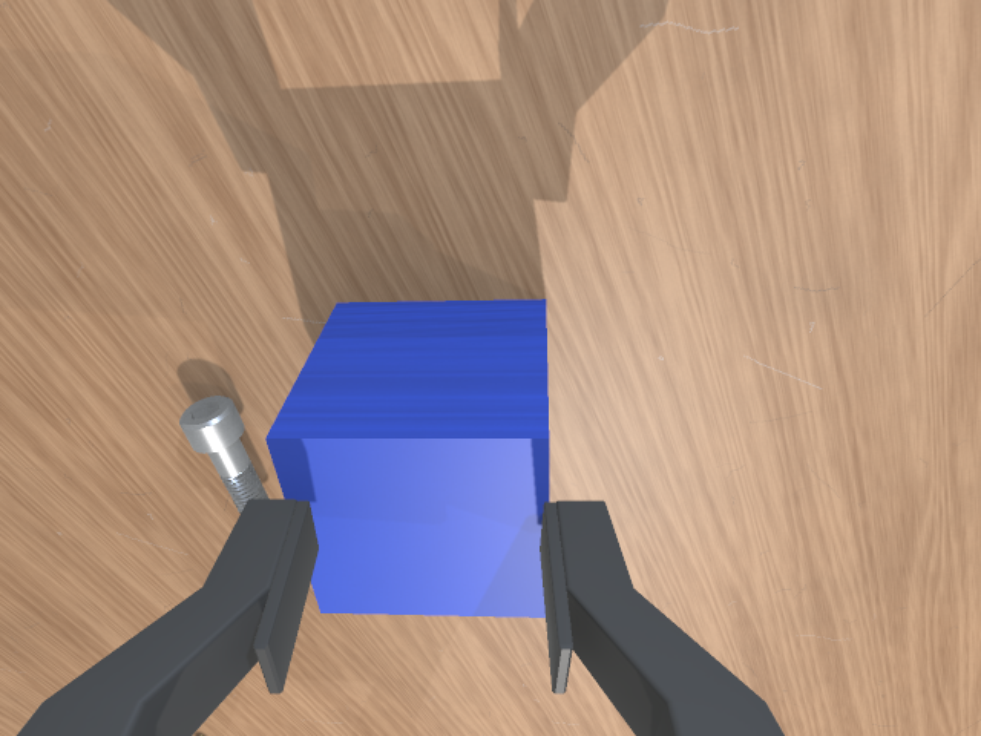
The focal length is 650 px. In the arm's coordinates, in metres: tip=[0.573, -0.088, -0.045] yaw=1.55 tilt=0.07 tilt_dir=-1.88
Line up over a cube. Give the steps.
Cube: at (423, 457)
Spot straight below the gripper: (431, 506)
Error right in the image ≈ -0.001 m
Error up in the image ≈ 0.014 m
Image right, in the arm's axes = (cos(yaw), sin(yaw)) = (cos(1.55), sin(1.55)) = (0.021, 1.000)
Image up, in the arm's axes = (-sin(yaw), cos(yaw)) = (-1.000, 0.021)
Move = error right × image right + error up × image up = -0.001 × (0.021, 1.000) + 0.014 × (-1.000, 0.021) = (-0.014, -0.001) m
Goal = tip + move = (0.573, -0.088) + (-0.014, -0.001) = (0.559, -0.089) m
Length of the move = √((-0.014)² + (-0.001)²) = 0.014 m
Lined up before moving (within 0.02 m)? 0.014 < 0.02, so yes
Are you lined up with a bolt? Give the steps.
Bolt: at (223, 445)
Spot straight below the gripper: (431, 506)
Error right in the image ≈ -0.067 m
Error up in the image ≈ -0.023 m, after correcting for the viewing angle (in raw pixels, the point is above the landing spot)
Image right, in the arm's axes = (cos(yaw), sin(yaw)) = (cos(1.55), sin(1.55)) = (0.021, 1.000)
Image up, in the arm's axes = (-sin(yaw), cos(yaw)) = (-1.000, 0.021)
Move = error right × image right + error up × image up = -0.067 × (0.021, 1.000) + (-0.023) × (-1.000, 0.021) = (0.022, -0.067) m
Goal = tip + move = (0.573, -0.088) + (0.022, -0.067) = (0.595, -0.155) m
Length of the move = √(0.022² + (-0.067)²) = 0.071 m
Lined up (within 0.02 m)? 0.071 ≥ 0.02, so no
